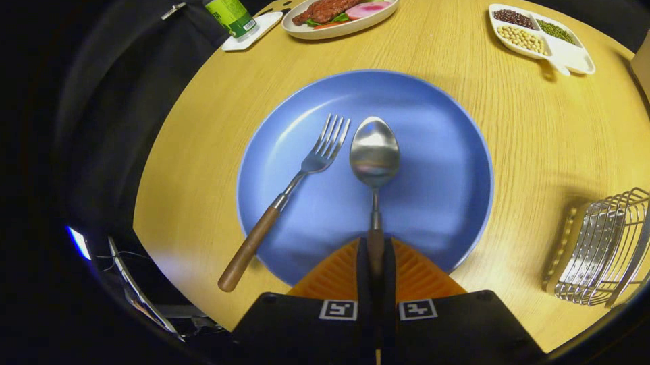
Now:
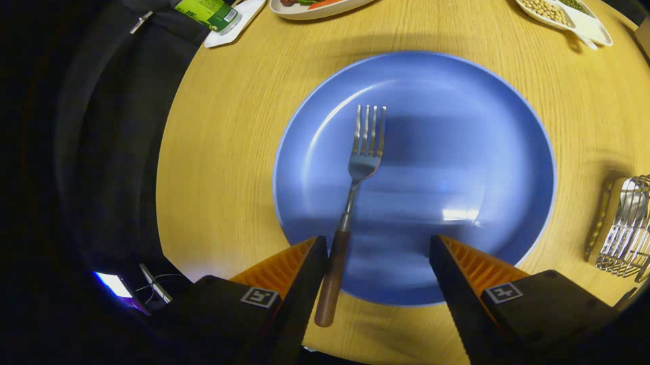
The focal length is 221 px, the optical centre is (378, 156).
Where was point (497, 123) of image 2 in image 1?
[443, 138]
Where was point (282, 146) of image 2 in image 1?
[255, 136]
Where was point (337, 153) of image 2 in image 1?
[298, 150]
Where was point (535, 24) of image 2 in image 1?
[509, 54]
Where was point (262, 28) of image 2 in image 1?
[272, 42]
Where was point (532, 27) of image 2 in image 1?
[506, 56]
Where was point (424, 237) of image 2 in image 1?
[357, 236]
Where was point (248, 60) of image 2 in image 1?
[252, 67]
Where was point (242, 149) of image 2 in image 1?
[227, 141]
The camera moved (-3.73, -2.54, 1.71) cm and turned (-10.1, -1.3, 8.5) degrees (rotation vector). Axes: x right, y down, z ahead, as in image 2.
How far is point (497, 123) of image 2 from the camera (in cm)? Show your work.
Same point in image 1: (443, 138)
Lens distortion: too large to triangulate
Estimated depth ≈ 14.6 cm
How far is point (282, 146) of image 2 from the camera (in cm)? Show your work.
Same point in image 1: (255, 136)
Lens distortion: too large to triangulate
Estimated depth ≈ 15.3 cm
